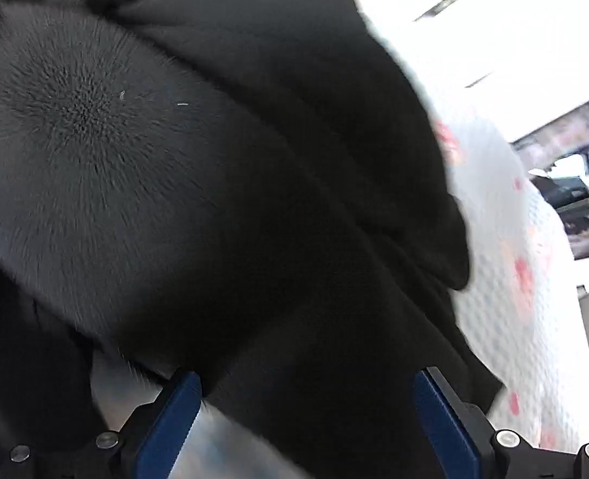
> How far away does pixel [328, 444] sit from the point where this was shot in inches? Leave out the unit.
5.6
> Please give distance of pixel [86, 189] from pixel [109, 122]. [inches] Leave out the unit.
1.0
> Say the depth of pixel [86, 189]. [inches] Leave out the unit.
3.9
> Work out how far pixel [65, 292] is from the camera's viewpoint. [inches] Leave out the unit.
3.8
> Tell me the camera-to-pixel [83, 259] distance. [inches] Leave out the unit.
3.9
